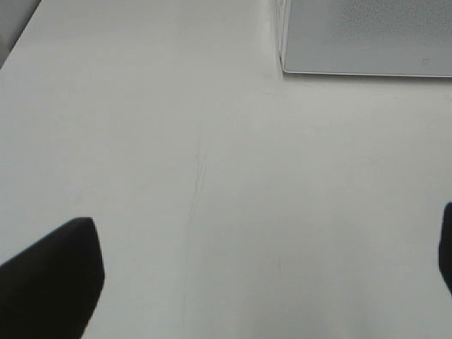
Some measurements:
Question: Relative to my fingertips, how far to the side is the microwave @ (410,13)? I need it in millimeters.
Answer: Roughly 154 millimeters to the right.

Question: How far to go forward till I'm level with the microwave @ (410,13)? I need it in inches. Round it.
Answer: 15 inches along the approach axis.

